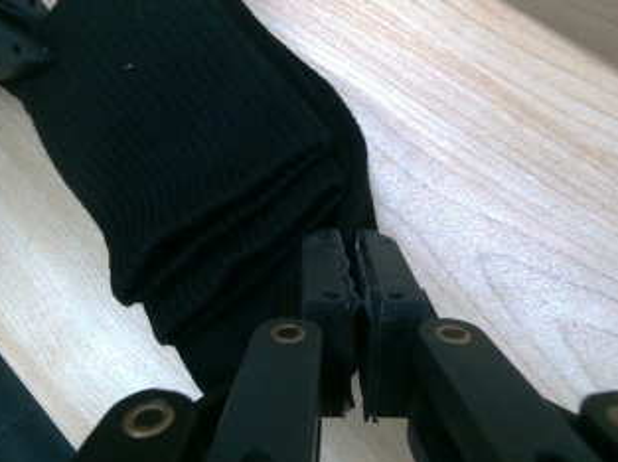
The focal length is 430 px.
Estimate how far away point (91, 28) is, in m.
0.133
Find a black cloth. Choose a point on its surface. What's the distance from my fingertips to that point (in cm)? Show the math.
Where the fingertips would meet: pixel (342, 269), depth ≈ 11.2 cm
Black cloth: pixel (200, 135), depth ≈ 13.0 cm
Forward = object depth − fingertip depth = 13.0 − 11.2 = 1.8 cm
Right of the fingertips ≈ -4.2 cm
Down from the fingertips ≈ -3.9 cm
Straight-line distance = √(forward² + right² + down²) = √(1.8² + (-4.2)² + (-3.9)²) = 6.0 cm
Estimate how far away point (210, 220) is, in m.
0.121
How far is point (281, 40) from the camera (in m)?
0.141
